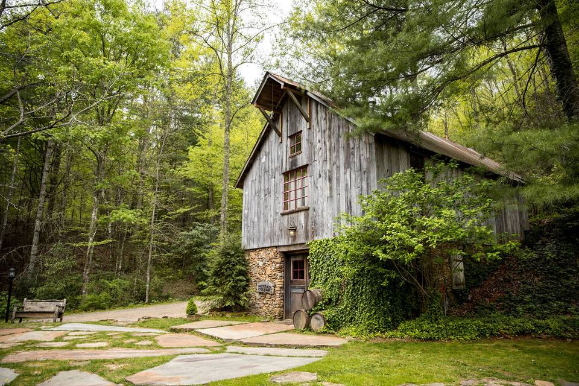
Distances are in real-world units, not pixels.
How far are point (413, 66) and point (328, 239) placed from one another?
4633mm

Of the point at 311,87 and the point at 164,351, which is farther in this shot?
the point at 311,87

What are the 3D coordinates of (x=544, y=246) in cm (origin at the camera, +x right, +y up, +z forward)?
(827, -175, 1097)

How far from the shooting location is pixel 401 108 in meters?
6.71

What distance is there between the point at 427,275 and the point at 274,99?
7.55 meters

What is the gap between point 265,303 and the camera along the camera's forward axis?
36.0 ft

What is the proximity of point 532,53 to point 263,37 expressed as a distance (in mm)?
10658

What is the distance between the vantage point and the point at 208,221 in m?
22.5

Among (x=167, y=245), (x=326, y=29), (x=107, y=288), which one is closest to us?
(x=326, y=29)

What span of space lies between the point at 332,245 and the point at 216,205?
47.3 feet

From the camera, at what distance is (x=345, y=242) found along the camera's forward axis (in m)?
7.47

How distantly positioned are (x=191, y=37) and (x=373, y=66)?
11954 millimetres

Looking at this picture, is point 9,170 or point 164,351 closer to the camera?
point 164,351

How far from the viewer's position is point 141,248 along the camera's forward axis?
1930 cm

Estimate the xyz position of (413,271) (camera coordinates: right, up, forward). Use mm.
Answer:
(2848, -1795, 7785)

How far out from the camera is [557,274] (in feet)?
31.3

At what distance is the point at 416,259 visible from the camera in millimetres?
8164

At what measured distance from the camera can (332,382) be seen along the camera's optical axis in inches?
143

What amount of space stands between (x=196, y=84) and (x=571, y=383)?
1633 cm

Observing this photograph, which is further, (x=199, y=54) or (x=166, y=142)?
(x=166, y=142)

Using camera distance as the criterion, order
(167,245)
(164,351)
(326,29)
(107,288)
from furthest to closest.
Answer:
(167,245) > (107,288) > (326,29) > (164,351)

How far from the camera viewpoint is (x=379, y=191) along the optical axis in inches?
312

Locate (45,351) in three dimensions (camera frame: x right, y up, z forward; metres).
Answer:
(-3.75, -2.43, 5.21)
